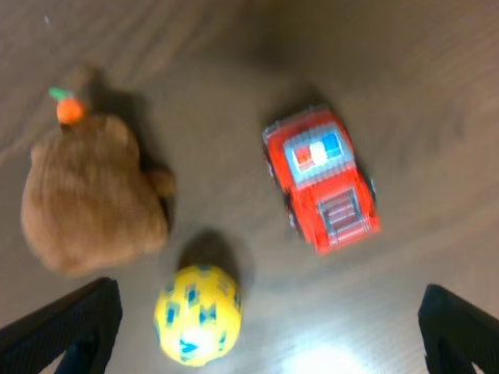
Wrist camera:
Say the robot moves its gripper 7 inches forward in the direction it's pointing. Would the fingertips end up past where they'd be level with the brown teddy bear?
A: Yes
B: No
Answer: A
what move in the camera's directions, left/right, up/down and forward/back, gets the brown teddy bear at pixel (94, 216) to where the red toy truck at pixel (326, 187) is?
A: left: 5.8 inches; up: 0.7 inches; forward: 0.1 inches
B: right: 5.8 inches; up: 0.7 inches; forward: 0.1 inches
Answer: B
